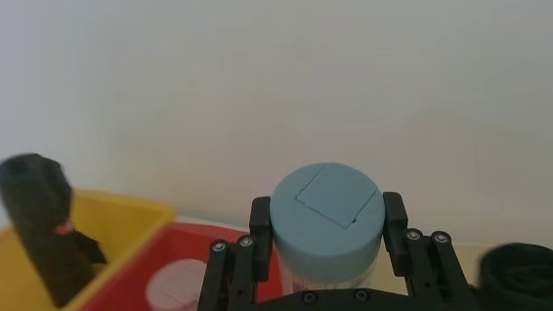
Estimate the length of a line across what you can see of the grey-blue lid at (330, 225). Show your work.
True span ~ 4.3 cm
Edge pixels: (274, 230), (383, 221)
Apparent span = sqrt((383 - 274)**2 + (230 - 221)**2) = 109 px
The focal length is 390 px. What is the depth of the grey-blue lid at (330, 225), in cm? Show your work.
Distance from the camera = focal length * true span / apparent span = 390 * 4.3 / 109 = 15.4 cm
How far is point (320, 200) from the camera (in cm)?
15.9
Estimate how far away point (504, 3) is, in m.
0.292
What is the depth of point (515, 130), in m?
0.334
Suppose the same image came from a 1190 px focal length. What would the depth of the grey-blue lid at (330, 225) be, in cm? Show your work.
Distance from the camera = focal length * true span / apparent span = 1190 * 4.3 / 109 = 46.9 cm
